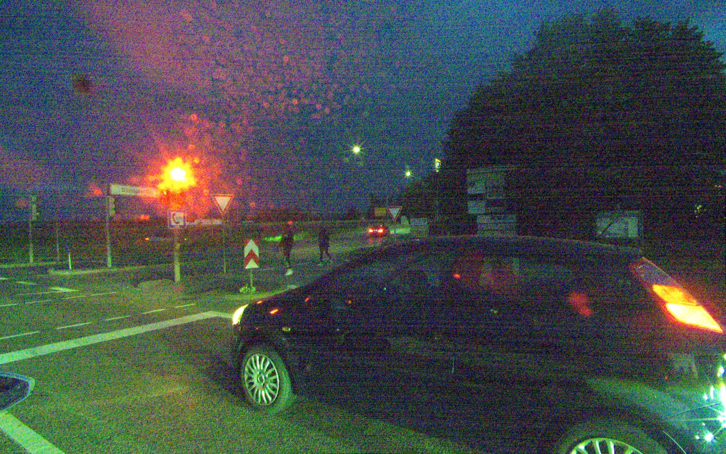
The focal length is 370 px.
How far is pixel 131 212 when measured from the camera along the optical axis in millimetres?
11390

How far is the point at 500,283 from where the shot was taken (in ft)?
9.49

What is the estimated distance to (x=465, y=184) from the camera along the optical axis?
93.1 feet

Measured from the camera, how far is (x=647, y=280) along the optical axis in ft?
6.42

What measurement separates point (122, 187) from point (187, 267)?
4.77 metres

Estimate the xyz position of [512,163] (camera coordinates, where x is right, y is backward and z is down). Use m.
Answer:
(8.93, -22.18, -4.05)

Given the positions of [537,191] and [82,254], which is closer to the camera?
[537,191]

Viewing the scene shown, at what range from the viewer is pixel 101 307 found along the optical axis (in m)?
8.11

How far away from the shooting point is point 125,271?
16.2 metres

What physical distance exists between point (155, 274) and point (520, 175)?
18.8m

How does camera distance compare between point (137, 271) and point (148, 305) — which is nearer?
point (148, 305)

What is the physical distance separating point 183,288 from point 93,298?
2092 millimetres

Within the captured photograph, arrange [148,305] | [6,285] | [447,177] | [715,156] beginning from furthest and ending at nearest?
[447,177]
[715,156]
[6,285]
[148,305]

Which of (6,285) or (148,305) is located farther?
(6,285)

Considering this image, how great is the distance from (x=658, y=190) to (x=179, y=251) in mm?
33277

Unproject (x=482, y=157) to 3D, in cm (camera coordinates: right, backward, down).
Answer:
(803, -2512, -493)

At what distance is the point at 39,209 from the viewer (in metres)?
21.3

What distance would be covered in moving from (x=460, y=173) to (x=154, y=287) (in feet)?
66.5

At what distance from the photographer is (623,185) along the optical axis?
2027 centimetres

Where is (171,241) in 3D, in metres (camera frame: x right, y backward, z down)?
(-17.98, -34.83, 0.72)

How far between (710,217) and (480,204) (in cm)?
1917

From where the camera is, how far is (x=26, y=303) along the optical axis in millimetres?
8412

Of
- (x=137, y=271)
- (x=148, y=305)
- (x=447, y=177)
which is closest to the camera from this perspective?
(x=148, y=305)
